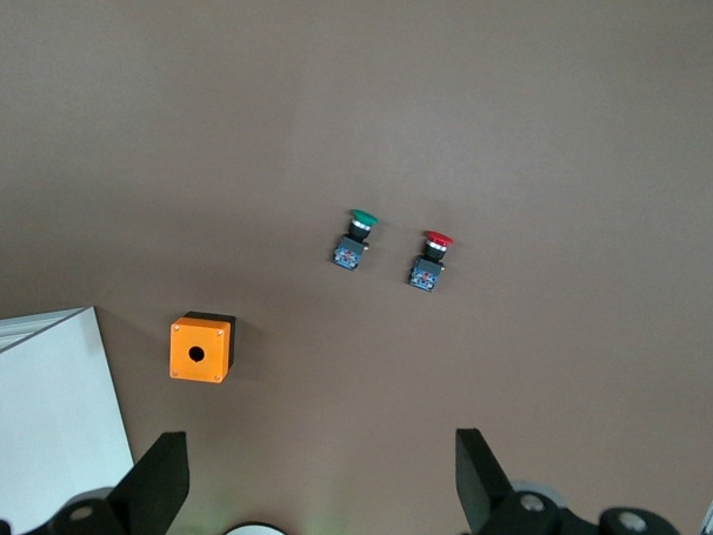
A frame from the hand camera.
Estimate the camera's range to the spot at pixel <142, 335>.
Somewhere near 0.674 m.
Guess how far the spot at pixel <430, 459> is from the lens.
Approximately 0.709 m.
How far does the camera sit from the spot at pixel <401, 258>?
Roughly 0.650 m from the viewpoint.
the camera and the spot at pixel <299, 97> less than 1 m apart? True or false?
True.
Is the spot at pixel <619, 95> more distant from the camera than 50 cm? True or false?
True.
